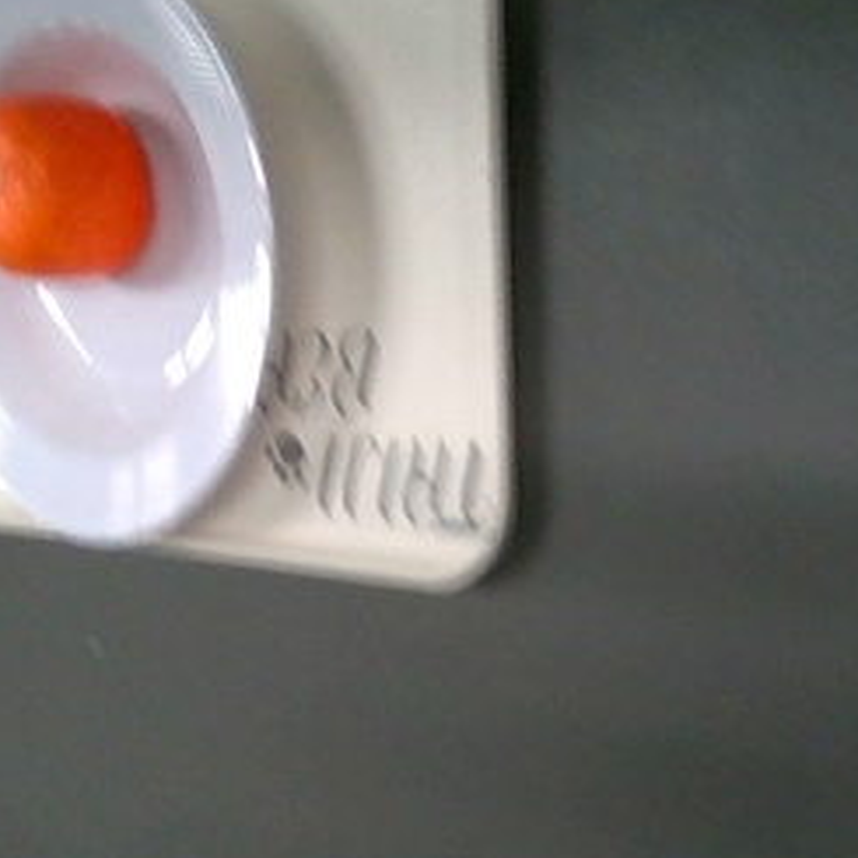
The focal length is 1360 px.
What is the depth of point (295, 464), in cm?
51.0
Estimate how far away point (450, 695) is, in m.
0.491
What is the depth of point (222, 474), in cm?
52.1
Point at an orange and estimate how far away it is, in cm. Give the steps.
Pixel: (50, 166)
Endpoints: (54, 96), (54, 274)
Size in pixels = 274 - 96 = 178 px
Physical size ≈ 6.4 cm
Depth = focal length · physical size / size in pixels = 1360 · 6.4 / 178 = 48.9 cm
